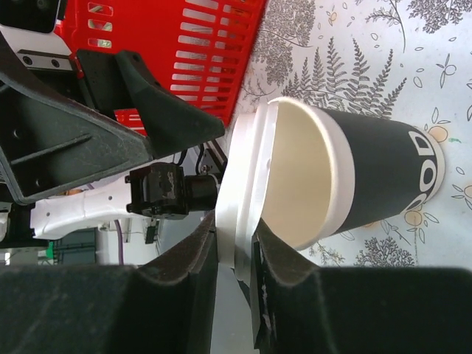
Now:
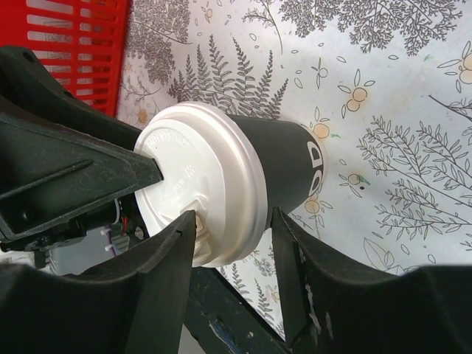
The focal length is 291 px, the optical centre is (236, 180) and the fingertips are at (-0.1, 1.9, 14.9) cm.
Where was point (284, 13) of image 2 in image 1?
[413, 9]
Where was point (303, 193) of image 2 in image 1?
[404, 201]
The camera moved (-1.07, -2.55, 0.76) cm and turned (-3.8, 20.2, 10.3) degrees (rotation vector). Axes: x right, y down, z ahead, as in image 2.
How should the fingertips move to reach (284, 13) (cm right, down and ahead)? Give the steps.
Same point in image 1: (413, 9)
Lens distortion: small
With the camera's turn undone = (413, 9) rotated by (3.8, -20.2, -10.3) degrees = (267, -14)
Parallax in y = -14 − 13 = -27 px
Pixels from centre = -14 − 180 = -194 px
Depth = (focal length × move down − pixels from centre × move ahead) ÷ parallax = (291 × (-2.55) − (-194) × 0.76) ÷ (-27) = (-742.05 − (-147.44)) ÷ (-27) = -594.61 ÷ (-27) = 22.0 cm
Right of the camera ≈ 3.7 cm
Down from the camera ≈ -12.8 cm
Offset = (right, down, depth) − fingertips = (3.7, -12.8, 22.0) − (-0.1, 1.9, 14.9) = (3.8, -14.7, 7.1) cm
Would closing now pinch that exact spot? no
